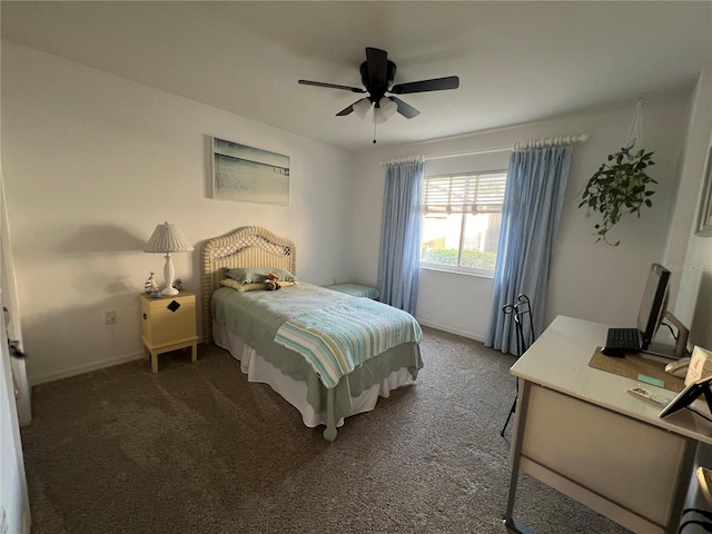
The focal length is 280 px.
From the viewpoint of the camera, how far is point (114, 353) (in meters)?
2.63

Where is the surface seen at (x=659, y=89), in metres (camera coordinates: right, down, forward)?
(2.43, -1.42, 2.23)

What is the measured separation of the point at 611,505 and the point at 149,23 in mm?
3479

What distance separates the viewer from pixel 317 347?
1868 millimetres

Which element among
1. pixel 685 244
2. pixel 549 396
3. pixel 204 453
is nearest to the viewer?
pixel 549 396

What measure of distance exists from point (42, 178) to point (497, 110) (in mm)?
4004

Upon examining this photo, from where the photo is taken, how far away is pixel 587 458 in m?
1.17

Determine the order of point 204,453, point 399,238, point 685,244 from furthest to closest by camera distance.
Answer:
point 399,238 → point 685,244 → point 204,453

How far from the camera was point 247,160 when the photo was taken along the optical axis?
10.9 feet

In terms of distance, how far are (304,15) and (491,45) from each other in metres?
1.20

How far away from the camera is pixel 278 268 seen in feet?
11.6

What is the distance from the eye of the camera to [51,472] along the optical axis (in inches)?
59.9

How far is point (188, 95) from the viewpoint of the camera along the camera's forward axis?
9.02 feet

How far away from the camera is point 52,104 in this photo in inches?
85.7

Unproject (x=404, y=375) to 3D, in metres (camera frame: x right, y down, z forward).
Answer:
(0.44, 0.99, 2.54)

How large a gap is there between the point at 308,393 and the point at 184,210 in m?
2.33

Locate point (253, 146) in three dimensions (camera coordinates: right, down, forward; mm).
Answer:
(-1243, -1458, 3367)

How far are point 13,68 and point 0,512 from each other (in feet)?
9.32

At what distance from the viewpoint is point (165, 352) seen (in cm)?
267

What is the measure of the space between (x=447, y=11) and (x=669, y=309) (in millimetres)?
2699

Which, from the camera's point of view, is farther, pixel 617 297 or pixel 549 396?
pixel 617 297

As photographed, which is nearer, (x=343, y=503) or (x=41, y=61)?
(x=343, y=503)
